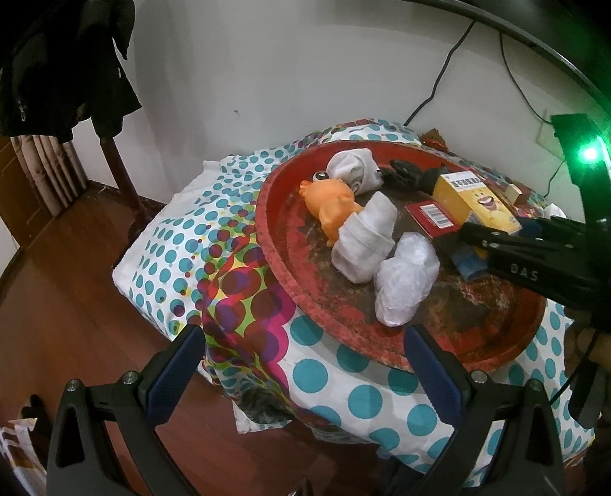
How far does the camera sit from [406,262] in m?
0.168

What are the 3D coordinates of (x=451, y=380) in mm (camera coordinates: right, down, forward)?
(50, 45, 61)

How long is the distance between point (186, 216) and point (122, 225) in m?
1.195

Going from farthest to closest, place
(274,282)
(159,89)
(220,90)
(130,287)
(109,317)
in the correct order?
(109,317) → (159,89) → (220,90) → (130,287) → (274,282)

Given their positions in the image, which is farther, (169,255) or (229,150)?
(229,150)

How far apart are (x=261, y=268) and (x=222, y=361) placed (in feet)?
0.407

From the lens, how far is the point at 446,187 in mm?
196

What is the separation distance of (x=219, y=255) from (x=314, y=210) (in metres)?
0.213

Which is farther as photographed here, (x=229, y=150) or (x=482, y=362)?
(x=229, y=150)

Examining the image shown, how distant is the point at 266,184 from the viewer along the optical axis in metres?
0.234

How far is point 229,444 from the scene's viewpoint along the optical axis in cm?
52.8

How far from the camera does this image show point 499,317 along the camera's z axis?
0.564ft

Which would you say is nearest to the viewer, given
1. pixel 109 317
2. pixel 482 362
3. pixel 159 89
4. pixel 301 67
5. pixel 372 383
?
pixel 482 362

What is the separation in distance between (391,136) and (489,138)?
240mm

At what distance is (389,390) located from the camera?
14.0 cm

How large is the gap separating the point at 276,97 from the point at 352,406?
0.629 meters

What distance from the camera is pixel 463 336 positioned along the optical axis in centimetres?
16.4

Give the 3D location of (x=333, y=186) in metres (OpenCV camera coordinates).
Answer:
(0.027, -0.059, 0.224)

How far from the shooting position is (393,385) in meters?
0.142

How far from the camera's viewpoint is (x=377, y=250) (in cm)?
18.5

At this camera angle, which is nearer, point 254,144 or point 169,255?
point 169,255

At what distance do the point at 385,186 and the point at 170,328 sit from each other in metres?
0.379

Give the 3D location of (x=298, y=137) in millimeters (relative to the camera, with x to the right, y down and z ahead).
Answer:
(-17, -288, 580)
